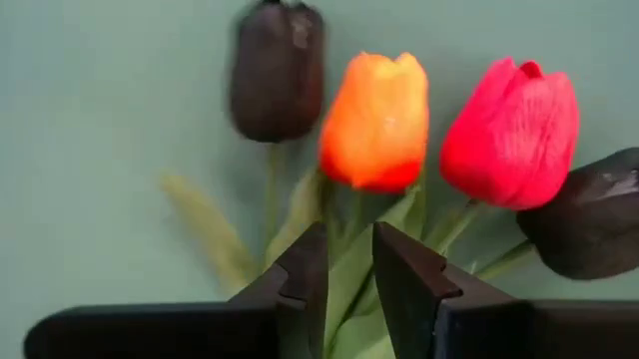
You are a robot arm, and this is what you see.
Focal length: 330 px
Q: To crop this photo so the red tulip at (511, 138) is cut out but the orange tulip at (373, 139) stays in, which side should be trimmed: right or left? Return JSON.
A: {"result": "right"}
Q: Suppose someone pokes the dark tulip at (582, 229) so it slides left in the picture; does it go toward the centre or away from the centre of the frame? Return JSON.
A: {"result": "toward the centre"}
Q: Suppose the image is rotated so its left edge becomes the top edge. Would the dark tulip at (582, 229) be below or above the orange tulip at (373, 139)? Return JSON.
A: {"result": "below"}
